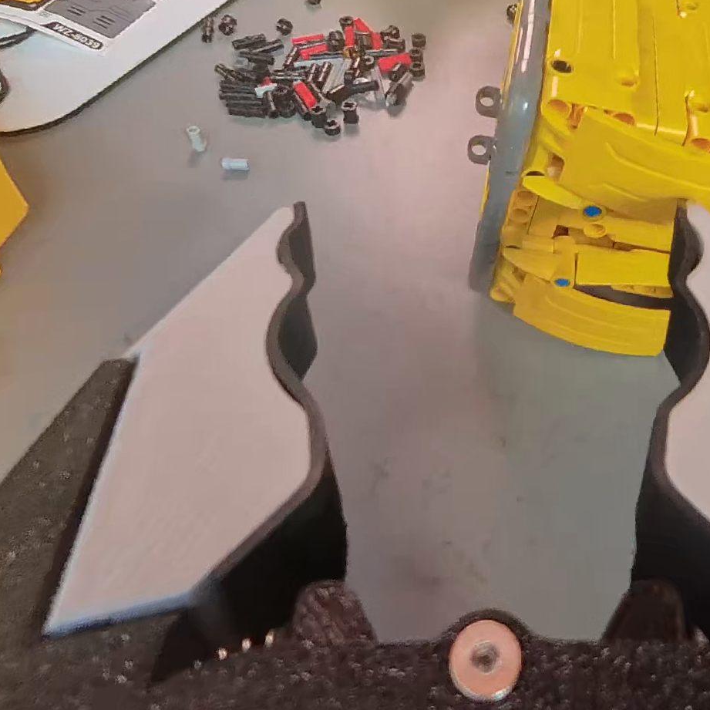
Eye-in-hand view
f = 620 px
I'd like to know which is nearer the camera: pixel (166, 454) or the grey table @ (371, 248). Pixel (166, 454).
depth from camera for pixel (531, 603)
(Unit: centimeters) Around 16.8 cm.
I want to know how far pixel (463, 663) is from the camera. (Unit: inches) Around 2.2 in.
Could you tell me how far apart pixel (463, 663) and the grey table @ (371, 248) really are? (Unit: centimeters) Around 19.4 cm.
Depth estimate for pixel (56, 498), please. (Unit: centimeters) Around 8.2 cm.
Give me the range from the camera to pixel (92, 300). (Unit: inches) Around 9.6 in.
